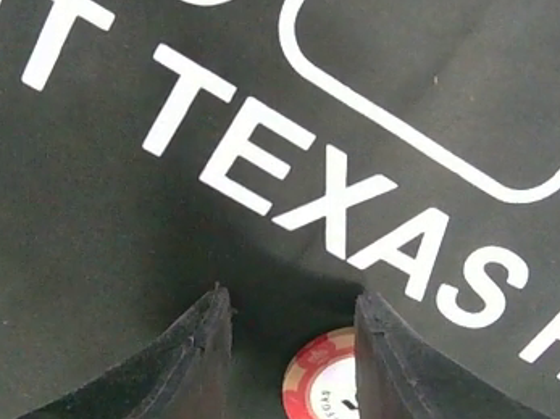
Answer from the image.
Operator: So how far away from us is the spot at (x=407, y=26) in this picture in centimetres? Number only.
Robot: 12.3
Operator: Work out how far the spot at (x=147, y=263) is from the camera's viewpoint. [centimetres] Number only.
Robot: 14.8
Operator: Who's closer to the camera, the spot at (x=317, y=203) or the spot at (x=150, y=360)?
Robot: spot at (x=150, y=360)
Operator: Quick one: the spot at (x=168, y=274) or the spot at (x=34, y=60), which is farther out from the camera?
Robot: spot at (x=168, y=274)
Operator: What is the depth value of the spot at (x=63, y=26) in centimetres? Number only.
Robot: 12.4
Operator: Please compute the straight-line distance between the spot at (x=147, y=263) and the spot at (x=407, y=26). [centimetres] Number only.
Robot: 7.7
